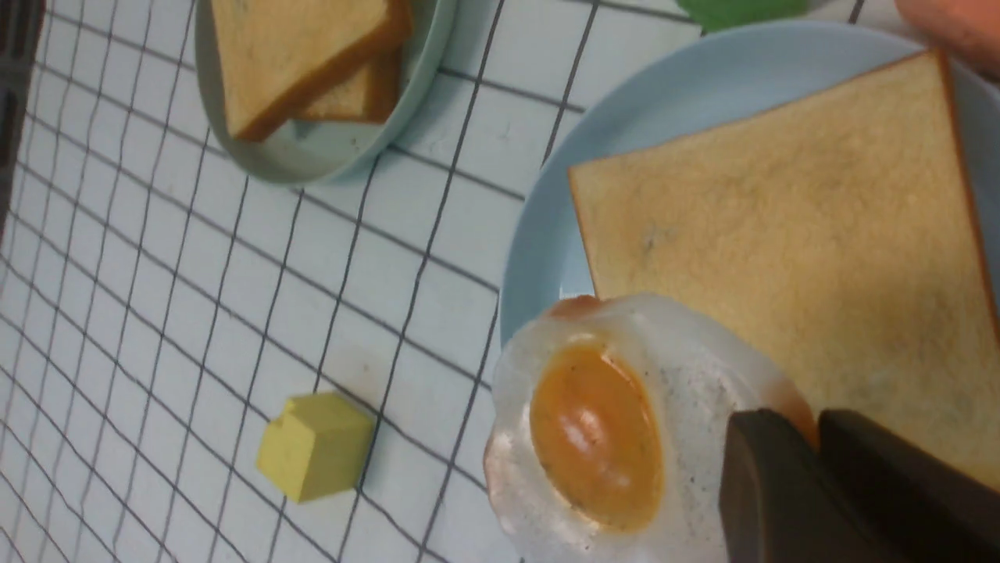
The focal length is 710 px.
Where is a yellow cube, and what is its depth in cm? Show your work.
Position in the image: (317, 439)
Opposite edges: (278, 417), (357, 480)
Size in pixels = √((357 − 278)² + (480 − 417)²) = 101 px
True size ≈ 5.1 cm
Depth = focal length × true size / size in pixels = 710 × 5.1 / 101 = 35.9 cm
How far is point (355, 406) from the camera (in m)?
0.359
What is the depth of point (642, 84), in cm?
25.8
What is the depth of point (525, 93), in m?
0.304
